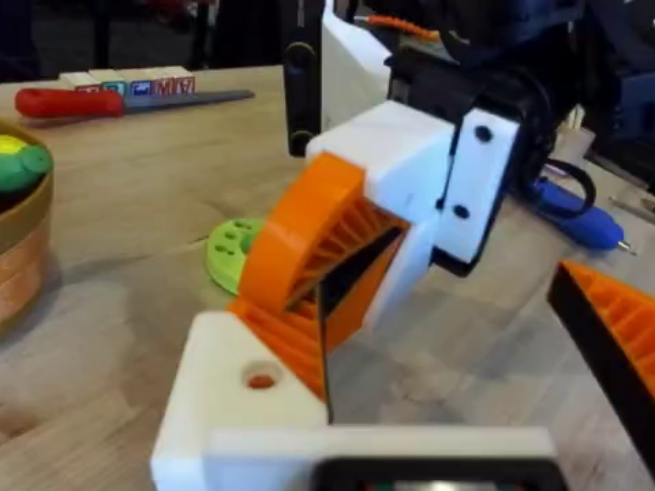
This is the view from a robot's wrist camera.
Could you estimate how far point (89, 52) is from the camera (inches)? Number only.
112.8

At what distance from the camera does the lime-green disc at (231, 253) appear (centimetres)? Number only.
39.7

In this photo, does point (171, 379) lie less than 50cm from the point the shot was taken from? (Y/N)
Y

